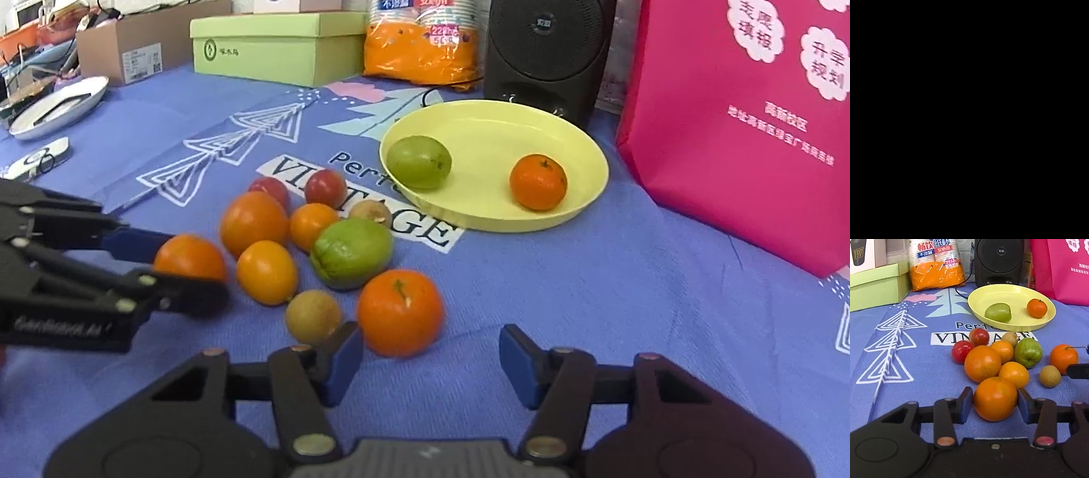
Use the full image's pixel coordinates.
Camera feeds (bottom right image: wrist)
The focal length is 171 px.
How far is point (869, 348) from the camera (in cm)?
22.1
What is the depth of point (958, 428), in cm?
15.2
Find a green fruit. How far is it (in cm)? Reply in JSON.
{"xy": [998, 312], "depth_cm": 29.3}
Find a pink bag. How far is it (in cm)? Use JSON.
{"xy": [1072, 253], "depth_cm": 39.5}
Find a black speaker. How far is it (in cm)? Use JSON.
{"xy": [999, 246], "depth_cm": 38.1}
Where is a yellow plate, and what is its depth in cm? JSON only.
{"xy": [995, 295], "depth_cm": 41.2}
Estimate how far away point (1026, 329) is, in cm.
30.1
